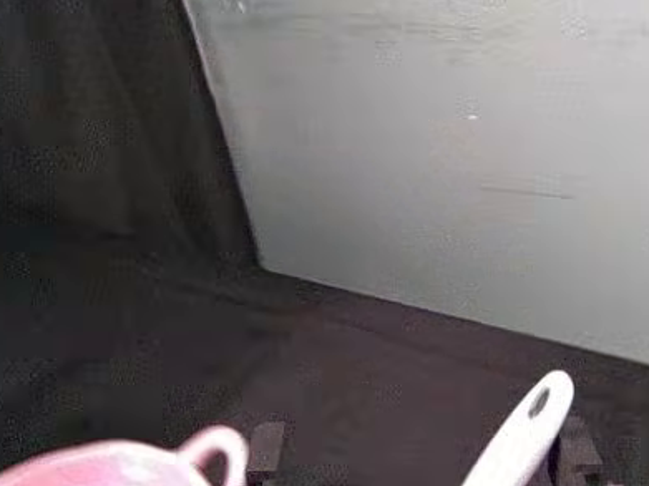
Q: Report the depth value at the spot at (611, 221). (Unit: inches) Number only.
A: 27.3
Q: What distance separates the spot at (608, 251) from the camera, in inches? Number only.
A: 28.1
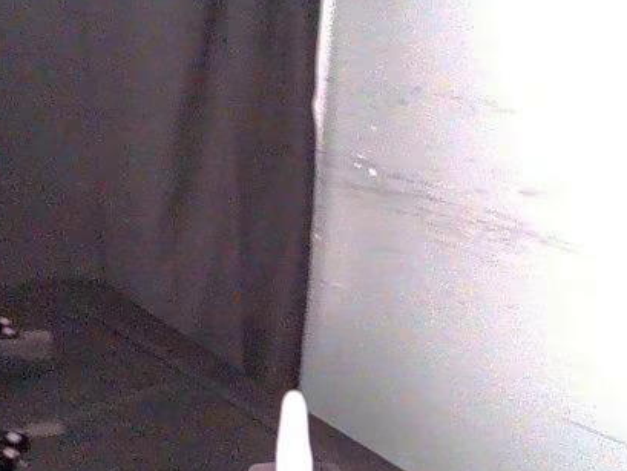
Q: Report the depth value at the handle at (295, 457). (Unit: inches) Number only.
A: 5.8
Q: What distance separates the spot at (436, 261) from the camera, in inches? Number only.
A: 31.0
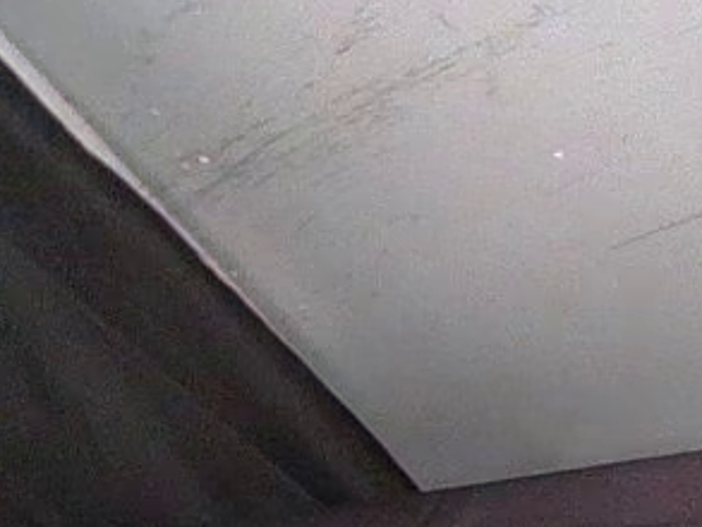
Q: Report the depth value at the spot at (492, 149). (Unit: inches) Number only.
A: 28.9
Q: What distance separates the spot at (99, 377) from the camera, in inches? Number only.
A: 37.7
